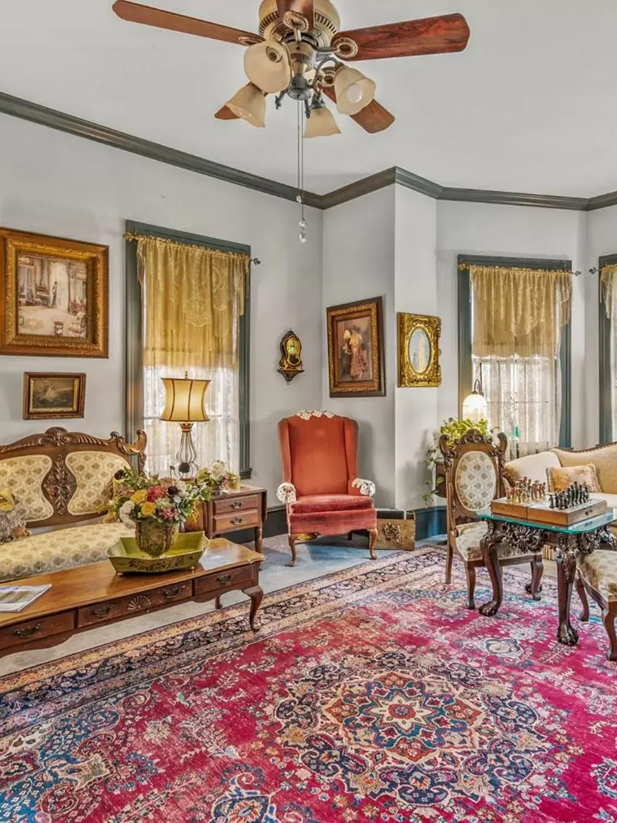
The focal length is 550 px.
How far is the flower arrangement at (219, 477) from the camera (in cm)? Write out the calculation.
Opposite edges: (199, 493), (238, 475)
Real size ≈ 36.4 cm
Apparent size = sqrt((238 - 199)^2 + (493 - 475)^2) = 43 px
Distance from the camera = focal length * real size / apparent size = 550 * 36.4 / 43 = 465.6 cm
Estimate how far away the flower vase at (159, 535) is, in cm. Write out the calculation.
Opposite edges: (134, 531), (179, 531)
Real size ≈ 24.2 cm
Apparent size = 179 - 134 = 45 px
Distance from the camera = focal length * real size / apparent size = 550 * 24.2 / 45 = 295.8 cm
